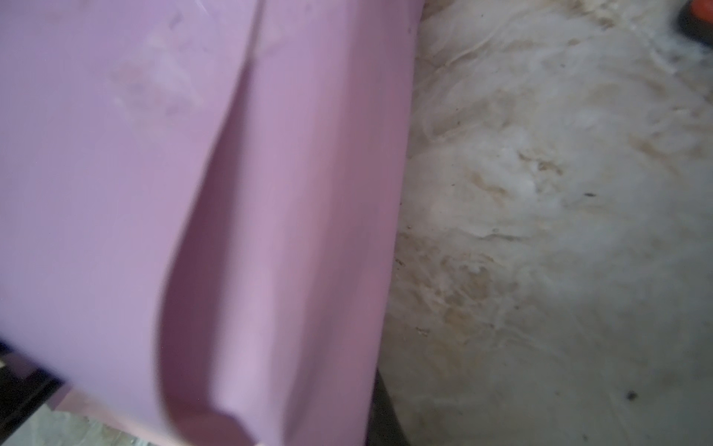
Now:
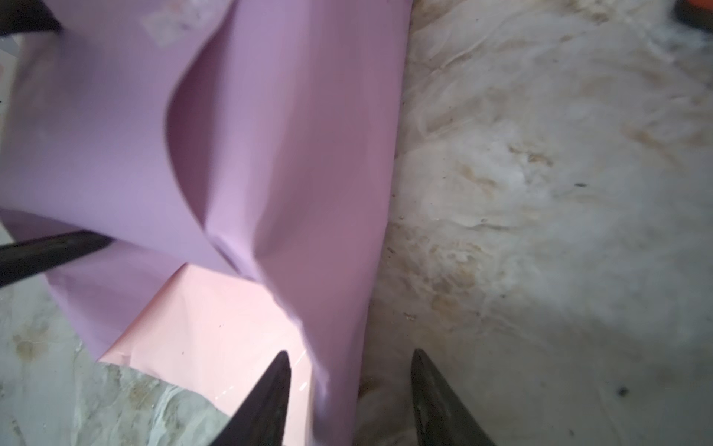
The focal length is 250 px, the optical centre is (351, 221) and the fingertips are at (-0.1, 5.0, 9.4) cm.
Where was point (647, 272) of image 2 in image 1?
[652, 281]
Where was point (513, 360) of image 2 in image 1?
[528, 371]
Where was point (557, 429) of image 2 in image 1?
[571, 436]
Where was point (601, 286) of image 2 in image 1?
[610, 295]
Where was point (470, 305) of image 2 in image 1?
[484, 318]
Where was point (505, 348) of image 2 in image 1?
[520, 360]
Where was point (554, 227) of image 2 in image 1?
[565, 237]
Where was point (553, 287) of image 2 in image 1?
[565, 297]
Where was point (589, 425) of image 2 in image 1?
[600, 430]
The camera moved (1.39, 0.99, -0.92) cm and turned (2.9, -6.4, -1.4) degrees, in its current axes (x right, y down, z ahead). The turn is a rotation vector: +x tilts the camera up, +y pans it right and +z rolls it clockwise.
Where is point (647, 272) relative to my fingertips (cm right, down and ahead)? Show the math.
Match in image 1: (652, 281)
Lens distortion: small
Without the rotation = (652, 281) rotated by (-2.9, 6.4, 1.4) degrees = (735, 315)
Disparity in x = 735 - 647 = 88 px
Pixels from centre = 735 - 351 = 384 px
Depth = (focal length * move right - pixels from centre * move ahead) / disparity = (250 * 1.39 - 384 * (-0.92)) / 88 = (347.5 - (-353.28)) / 88 = 700.78 / 88 = 8.0 cm
Right of the camera = (x - centre x) * depth / focal length = (647 - 351) * 8.0 / 250 = 9.5 cm
Down from the camera = (y - centre y) * depth / focal length = (272 - 221) * 8.0 / 250 = 1.6 cm
Offset = (right, down, depth) - fingertips = (9.5, 1.6, 8.0) - (-0.1, 5.0, 9.4) = (9.6, -3.4, -1.4) cm
Is that point where the fingertips would close? no
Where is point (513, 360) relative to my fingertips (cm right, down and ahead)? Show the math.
Match in image 1: (528, 371)
Lens distortion: small
Without the rotation = (528, 371) rotated by (-2.9, 6.4, 1.4) degrees = (577, 409)
Disparity in x = 577 - 513 = 64 px
Pixels from centre = 577 - 351 = 226 px
Depth = (focal length * move right - pixels from centre * move ahead) / disparity = (250 * 1.39 - 226 * (-0.92)) / 64 = (347.5 - (-207.92)) / 64 = 555.42 / 64 = 8.7 cm
Right of the camera ≈ 5.7 cm
Down from the camera ≈ 4.5 cm
Offset = (right, down, depth) - fingertips = (5.7, 4.5, 8.7) - (-0.1, 5.0, 9.4) = (5.8, -0.5, -0.7) cm
Is that point where the fingertips would close? no
